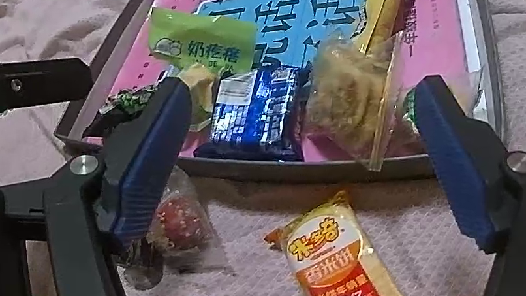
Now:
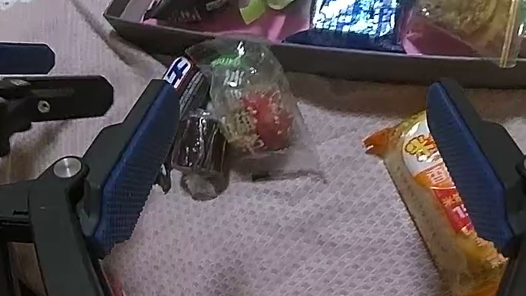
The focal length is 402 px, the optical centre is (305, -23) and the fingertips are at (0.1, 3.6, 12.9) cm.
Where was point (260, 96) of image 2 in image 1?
[167, 205]
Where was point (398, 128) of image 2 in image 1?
[287, 228]
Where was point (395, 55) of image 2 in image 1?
[279, 163]
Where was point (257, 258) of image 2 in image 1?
out of view
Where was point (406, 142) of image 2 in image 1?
[290, 242]
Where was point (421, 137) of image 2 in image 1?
[303, 238]
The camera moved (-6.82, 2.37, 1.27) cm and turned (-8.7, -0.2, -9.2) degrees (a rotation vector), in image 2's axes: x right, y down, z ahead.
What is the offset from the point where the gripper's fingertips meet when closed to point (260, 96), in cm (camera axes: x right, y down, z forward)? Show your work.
In image 1: (167, 205)
Lens distortion: too large to triangulate
Depth by eye ≈ 18.0 cm
Right of the camera ≈ -2.1 cm
Down from the camera ≈ 5.5 cm
Offset = (right, down, depth) - fingertips = (-2.1, 5.5, 18.0) - (0.1, 3.6, 12.9) = (-2.2, 1.9, 5.1) cm
Between the fingers? no
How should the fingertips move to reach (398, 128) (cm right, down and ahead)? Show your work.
In image 1: (287, 228)
Lens distortion: too large to triangulate
Depth by eye ≈ 17.1 cm
Right of the camera ≈ 4.2 cm
Down from the camera ≈ 6.9 cm
Offset = (right, down, depth) - fingertips = (4.2, 6.9, 17.1) - (0.1, 3.6, 12.9) = (4.1, 3.3, 4.2) cm
Between the fingers? no
